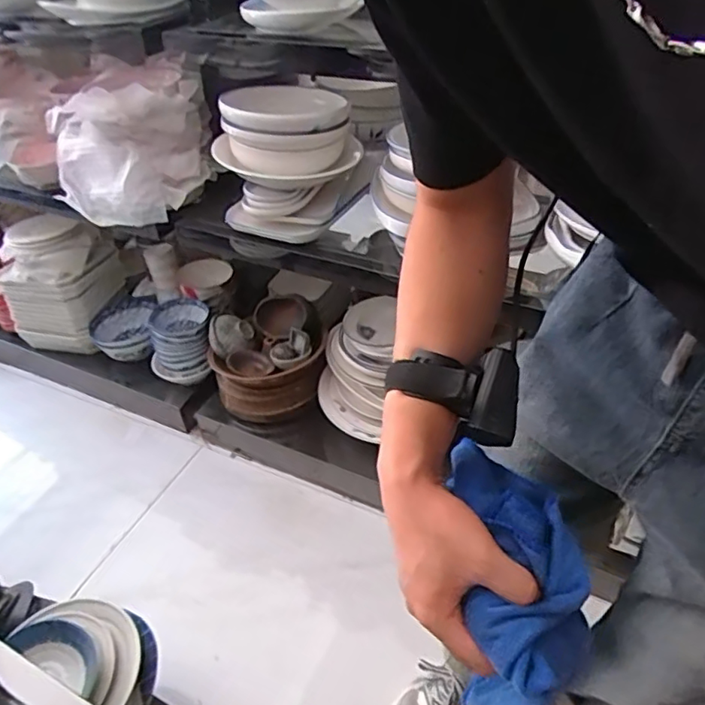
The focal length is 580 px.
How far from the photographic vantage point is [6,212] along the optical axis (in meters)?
1.80

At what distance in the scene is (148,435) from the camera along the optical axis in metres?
1.59

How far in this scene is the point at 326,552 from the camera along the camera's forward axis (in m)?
1.34

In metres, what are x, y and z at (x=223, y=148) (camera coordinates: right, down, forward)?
(-0.254, -0.403, 1.134)

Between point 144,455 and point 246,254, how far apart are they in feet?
2.64

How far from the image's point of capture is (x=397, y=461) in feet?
1.31

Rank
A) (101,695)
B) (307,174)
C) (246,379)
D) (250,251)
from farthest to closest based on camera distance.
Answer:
1. (250,251)
2. (246,379)
3. (307,174)
4. (101,695)

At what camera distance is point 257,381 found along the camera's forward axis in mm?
1424

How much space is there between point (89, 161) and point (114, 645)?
94.6cm

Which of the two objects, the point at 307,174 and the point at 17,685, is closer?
the point at 17,685

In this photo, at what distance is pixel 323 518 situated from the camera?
138.2cm

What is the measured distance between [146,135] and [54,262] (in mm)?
658

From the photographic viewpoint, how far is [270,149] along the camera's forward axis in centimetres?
113.5

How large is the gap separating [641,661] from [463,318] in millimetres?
459

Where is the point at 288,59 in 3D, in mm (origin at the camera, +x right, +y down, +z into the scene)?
(-177, -816, 1599)

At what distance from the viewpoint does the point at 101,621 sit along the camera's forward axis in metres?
0.97

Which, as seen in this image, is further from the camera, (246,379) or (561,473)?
(246,379)

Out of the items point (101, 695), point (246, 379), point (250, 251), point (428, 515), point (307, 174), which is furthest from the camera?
point (250, 251)

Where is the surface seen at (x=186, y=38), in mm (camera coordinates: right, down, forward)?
(-372, -701, 1285)

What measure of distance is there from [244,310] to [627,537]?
3.511ft

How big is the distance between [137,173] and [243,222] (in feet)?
0.82

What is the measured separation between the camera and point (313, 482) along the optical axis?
146.0 centimetres

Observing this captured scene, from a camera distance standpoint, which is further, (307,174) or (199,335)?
(199,335)
